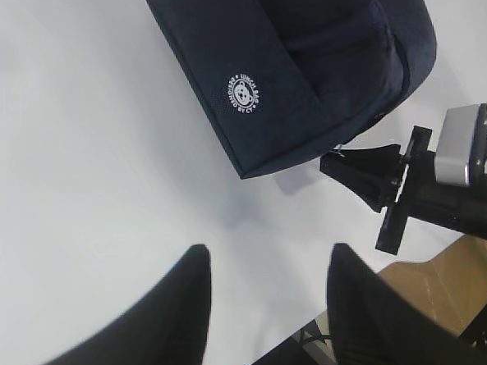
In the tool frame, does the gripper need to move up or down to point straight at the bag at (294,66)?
It's up.
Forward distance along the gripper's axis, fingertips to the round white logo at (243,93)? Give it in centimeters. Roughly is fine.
That'd be 28 cm.
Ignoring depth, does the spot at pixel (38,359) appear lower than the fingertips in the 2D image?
Yes.
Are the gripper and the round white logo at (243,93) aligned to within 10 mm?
no
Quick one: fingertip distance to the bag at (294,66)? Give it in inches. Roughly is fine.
Something like 10 in.
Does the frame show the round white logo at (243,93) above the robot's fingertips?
Yes.
